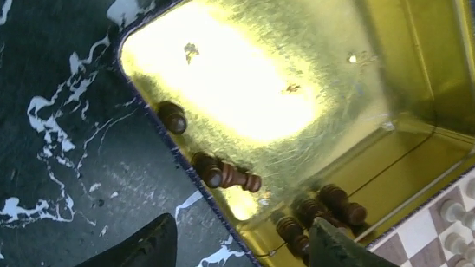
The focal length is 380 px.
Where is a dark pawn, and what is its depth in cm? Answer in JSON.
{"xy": [171, 113], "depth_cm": 20.3}
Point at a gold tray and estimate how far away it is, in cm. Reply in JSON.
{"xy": [314, 61], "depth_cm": 22.7}
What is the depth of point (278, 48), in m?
0.217
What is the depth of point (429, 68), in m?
0.247
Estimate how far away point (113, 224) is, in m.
0.225
